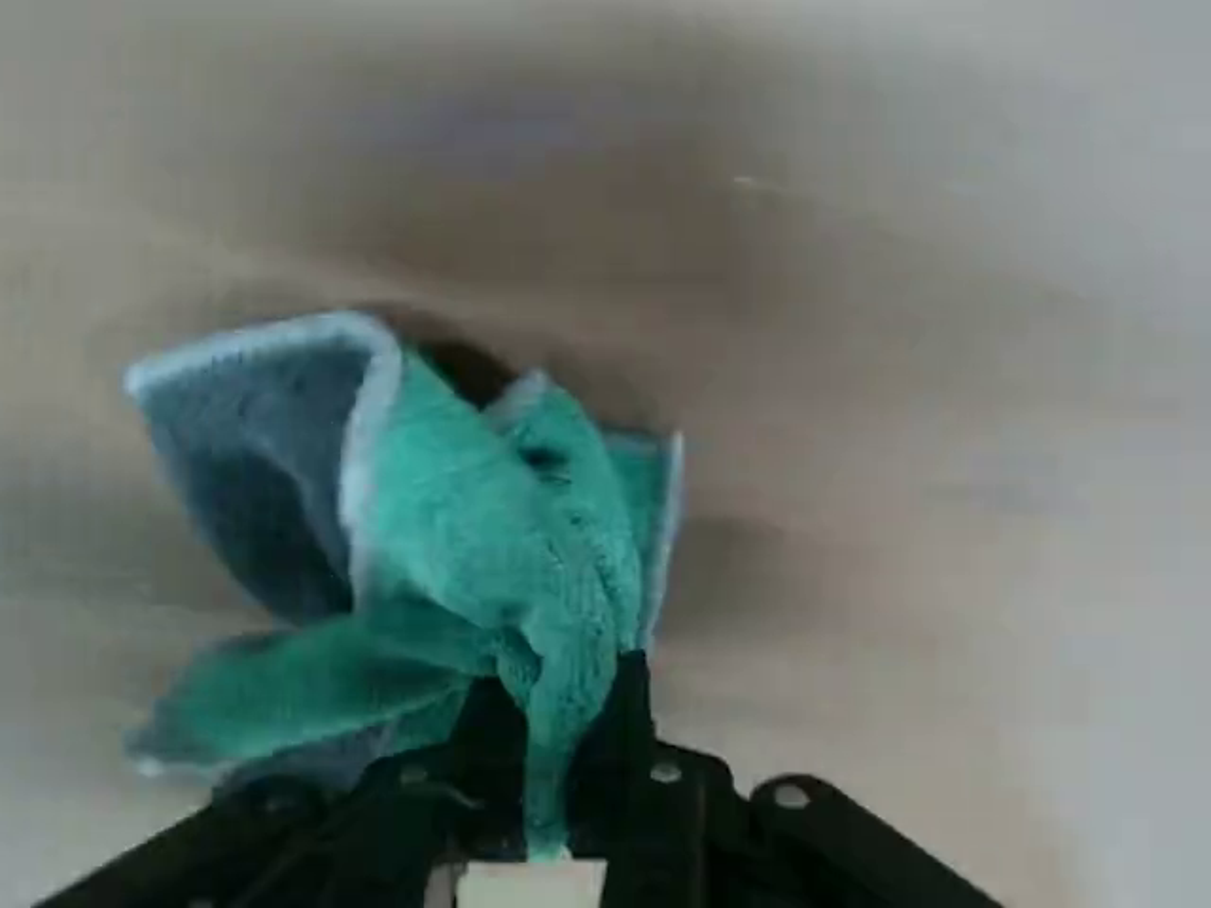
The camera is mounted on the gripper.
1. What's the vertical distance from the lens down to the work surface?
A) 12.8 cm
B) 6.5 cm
A
